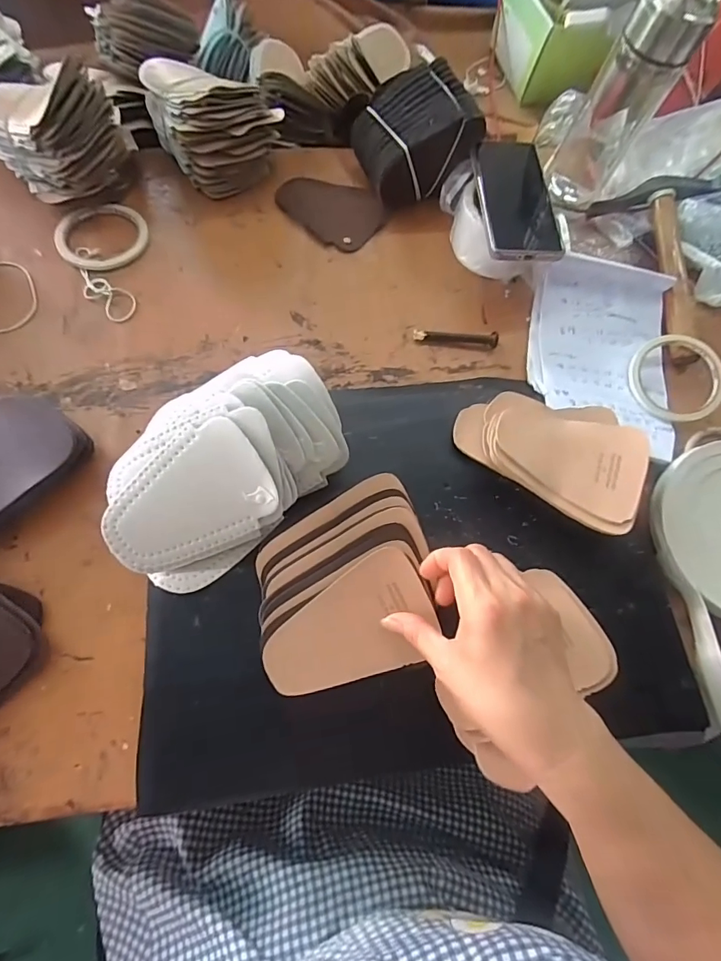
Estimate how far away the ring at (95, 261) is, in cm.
50.2
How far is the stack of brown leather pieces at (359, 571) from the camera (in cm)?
35.0
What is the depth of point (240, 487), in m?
0.331
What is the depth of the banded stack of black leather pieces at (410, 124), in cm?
53.2
